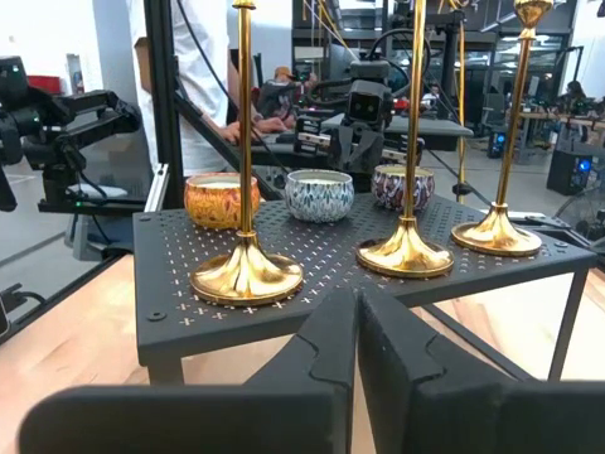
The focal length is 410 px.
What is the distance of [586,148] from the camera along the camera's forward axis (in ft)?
13.265

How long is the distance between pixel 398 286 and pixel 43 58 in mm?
4433

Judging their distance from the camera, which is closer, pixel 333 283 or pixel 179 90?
pixel 333 283

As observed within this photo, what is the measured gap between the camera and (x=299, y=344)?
0.068 m

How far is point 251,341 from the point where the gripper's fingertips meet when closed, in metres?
0.113

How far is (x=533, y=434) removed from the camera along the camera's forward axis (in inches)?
1.44

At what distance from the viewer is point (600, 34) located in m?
4.451

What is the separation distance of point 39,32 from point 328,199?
434.3cm

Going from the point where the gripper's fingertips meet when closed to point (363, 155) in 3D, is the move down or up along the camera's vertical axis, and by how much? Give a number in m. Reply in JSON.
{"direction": "up", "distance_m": 0.115}

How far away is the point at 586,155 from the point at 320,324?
491.7cm

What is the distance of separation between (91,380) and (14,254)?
2797 mm

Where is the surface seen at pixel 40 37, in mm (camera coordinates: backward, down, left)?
(-3652, -1661, 2285)

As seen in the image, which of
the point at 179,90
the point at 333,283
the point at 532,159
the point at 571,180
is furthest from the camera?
the point at 532,159

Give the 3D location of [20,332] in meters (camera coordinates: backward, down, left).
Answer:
(-0.438, 0.111, 0.296)

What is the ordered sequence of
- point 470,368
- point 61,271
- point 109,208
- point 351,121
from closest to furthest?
1. point 470,368
2. point 351,121
3. point 109,208
4. point 61,271

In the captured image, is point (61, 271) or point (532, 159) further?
point (532, 159)

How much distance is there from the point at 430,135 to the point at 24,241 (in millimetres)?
2853

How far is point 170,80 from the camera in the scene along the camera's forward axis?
0.721 meters

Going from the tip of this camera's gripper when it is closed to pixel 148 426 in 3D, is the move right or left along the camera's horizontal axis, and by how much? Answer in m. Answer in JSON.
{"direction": "left", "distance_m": 0.028}

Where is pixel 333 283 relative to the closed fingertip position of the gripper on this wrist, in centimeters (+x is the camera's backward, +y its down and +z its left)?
(-14.3, 1.5, -0.5)

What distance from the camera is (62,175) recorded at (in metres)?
0.815

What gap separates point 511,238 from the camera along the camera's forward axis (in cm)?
30.1

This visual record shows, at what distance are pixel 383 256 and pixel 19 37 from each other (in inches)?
174.81

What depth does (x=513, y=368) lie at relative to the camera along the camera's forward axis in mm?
380

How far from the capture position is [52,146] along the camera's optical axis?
30.82 inches

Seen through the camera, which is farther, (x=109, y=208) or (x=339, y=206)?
(x=109, y=208)

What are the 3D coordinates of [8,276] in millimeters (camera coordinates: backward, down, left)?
(-2354, 282, 1661)
